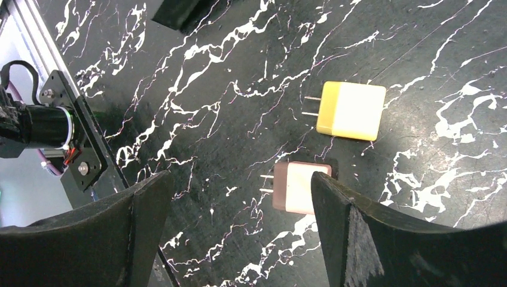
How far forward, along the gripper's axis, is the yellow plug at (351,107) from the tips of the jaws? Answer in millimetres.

61 millimetres

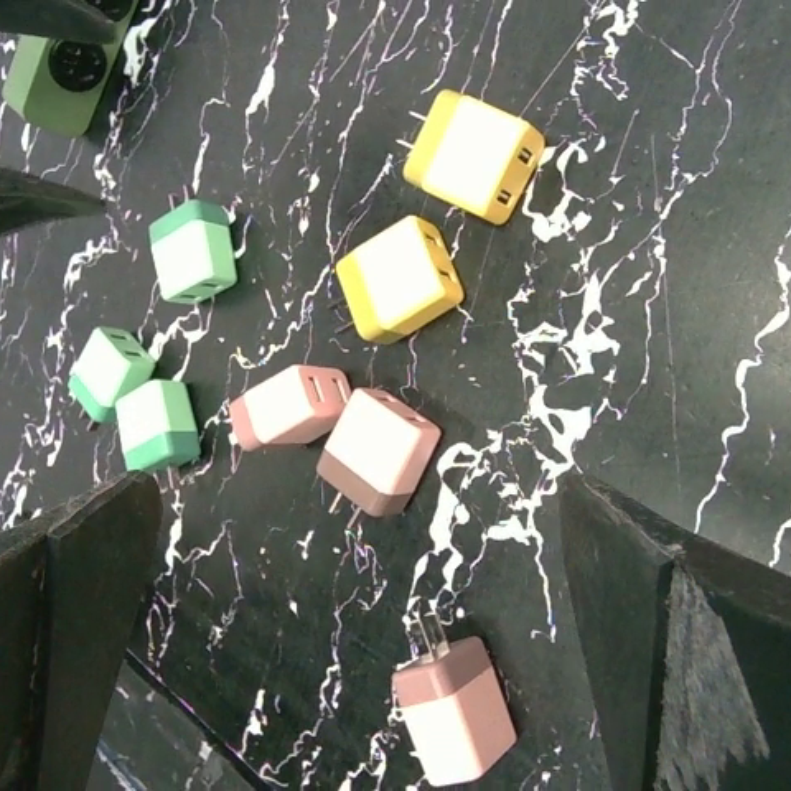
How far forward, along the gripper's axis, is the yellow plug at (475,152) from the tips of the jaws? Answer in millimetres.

178 millimetres

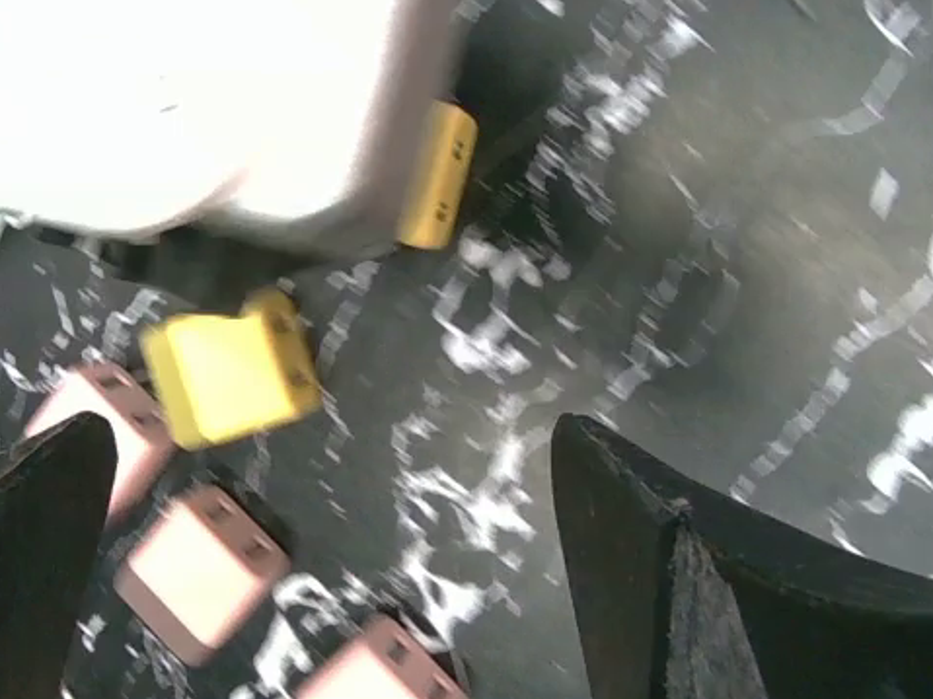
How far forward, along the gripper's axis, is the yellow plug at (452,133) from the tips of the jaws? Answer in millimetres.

116 millimetres

